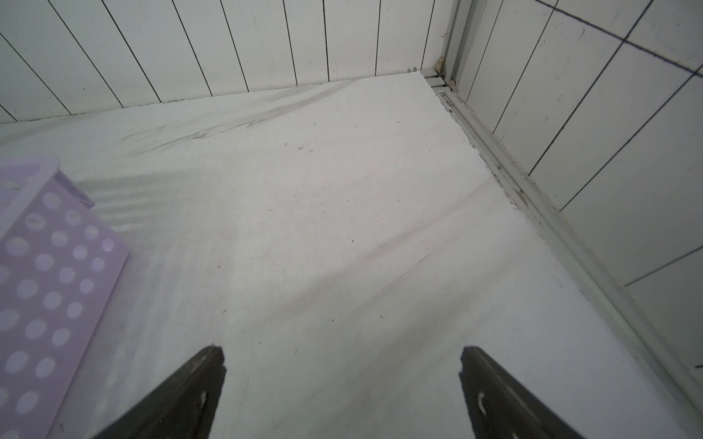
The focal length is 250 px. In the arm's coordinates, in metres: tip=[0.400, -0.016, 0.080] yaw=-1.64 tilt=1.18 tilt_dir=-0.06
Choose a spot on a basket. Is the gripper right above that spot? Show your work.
Basket: pixel (62, 252)
Spot straight below the gripper: (346, 389)
Error right in the image ≈ -0.170 m
Error up in the image ≈ 0.058 m
Image right, in the arm's axes = (cos(yaw), sin(yaw)) = (cos(-1.64), sin(-1.64)) = (-0.069, -0.998)
Image up, in the arm's axes = (-sin(yaw), cos(yaw)) = (0.998, -0.069)
Move = error right · image right + error up · image up = -0.170 · (-0.069, -0.998) + 0.058 · (0.998, -0.069) = (0.070, 0.166) m
Target = tip + move = (0.400, -0.016) + (0.070, 0.166) = (0.470, 0.150) m
Length of the move = √(0.070² + 0.166²) = 0.180 m
Lined up (within 0.02 m)? 0.180 ≥ 0.02, so no
